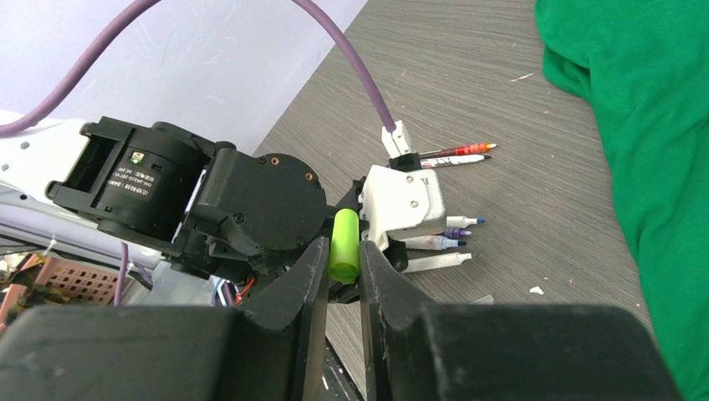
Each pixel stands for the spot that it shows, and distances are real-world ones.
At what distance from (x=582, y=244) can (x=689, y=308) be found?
7.9cm

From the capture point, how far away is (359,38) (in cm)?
66.8

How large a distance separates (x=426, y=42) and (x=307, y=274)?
0.52 metres

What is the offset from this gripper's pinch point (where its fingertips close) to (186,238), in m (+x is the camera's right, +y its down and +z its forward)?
(-0.106, 0.004, 0.092)

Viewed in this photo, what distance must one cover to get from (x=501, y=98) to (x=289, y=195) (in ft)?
1.03

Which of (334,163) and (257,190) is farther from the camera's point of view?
(334,163)

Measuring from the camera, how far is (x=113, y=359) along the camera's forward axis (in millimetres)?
31

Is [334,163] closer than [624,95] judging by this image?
No

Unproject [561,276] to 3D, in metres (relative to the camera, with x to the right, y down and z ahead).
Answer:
(0.174, 0.059, 0.296)

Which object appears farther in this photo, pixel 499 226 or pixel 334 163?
pixel 334 163

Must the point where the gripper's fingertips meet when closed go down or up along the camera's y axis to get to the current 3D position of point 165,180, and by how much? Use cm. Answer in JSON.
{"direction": "up", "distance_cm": 3.3}

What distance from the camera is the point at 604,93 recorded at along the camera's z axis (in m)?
0.29

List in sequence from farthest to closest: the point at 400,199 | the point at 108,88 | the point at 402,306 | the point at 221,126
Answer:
the point at 221,126 > the point at 108,88 > the point at 400,199 > the point at 402,306

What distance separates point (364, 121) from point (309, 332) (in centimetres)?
50.2

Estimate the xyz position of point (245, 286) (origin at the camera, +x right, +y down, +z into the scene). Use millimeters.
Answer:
(-159, 124, 550)

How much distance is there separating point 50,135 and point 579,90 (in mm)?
430

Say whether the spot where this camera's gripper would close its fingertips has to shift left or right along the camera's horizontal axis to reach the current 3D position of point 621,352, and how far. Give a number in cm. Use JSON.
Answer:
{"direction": "right", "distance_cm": 2.7}

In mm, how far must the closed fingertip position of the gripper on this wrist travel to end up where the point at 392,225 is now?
92

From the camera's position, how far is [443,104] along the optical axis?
462mm

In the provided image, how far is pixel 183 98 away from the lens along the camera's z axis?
2.265ft

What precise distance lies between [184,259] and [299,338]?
0.45 metres

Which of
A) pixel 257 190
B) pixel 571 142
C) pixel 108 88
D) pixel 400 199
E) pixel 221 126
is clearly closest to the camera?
pixel 257 190

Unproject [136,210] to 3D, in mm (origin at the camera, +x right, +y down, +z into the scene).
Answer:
(-129, 4, 218)

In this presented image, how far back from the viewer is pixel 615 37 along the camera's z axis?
321mm

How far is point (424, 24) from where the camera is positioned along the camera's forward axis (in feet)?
1.84

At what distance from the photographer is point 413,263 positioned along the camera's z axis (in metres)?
0.39

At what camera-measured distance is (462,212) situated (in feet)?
1.25
